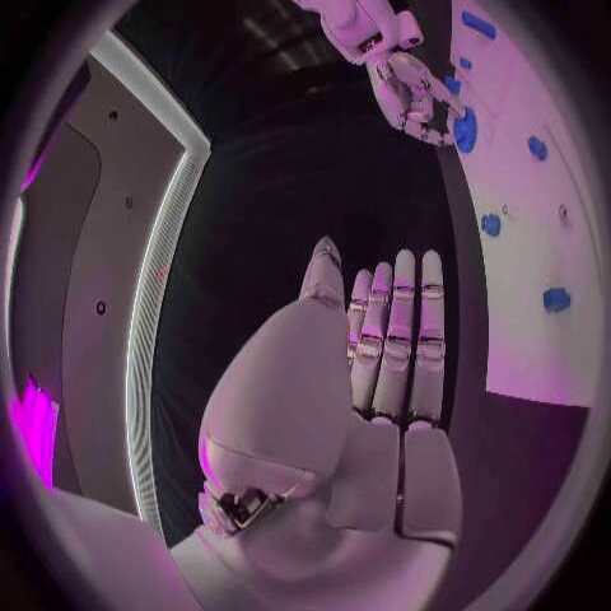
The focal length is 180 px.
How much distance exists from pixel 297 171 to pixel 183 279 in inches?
31.40

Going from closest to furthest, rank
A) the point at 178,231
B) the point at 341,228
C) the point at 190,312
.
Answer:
the point at 341,228 → the point at 190,312 → the point at 178,231

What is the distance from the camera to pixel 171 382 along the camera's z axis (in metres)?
0.740

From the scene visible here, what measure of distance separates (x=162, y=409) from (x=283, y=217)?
1.093 meters

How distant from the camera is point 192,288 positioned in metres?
0.815

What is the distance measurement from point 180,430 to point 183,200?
1225 millimetres

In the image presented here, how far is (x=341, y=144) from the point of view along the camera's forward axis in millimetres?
707

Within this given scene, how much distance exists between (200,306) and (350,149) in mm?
950

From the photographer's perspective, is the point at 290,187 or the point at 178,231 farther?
the point at 178,231

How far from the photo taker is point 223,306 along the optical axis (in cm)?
71.8

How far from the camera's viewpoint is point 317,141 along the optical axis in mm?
769

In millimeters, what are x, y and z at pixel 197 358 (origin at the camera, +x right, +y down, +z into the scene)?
(-518, 200, 708)

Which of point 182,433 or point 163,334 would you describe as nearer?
point 182,433

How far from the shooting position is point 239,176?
35.67 inches

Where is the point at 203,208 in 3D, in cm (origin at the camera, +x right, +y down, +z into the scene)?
(-69.9, -52.1, 96.6)

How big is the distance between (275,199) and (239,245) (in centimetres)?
24.4

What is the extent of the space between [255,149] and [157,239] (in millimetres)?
822

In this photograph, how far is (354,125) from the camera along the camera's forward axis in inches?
27.86

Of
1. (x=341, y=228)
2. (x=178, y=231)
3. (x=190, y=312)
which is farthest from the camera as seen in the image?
(x=178, y=231)

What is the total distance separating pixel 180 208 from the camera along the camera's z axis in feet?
3.233

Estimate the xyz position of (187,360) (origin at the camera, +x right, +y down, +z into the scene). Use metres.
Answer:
(-0.599, 0.222, 0.727)

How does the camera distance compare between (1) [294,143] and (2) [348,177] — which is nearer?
(2) [348,177]

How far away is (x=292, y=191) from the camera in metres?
0.739
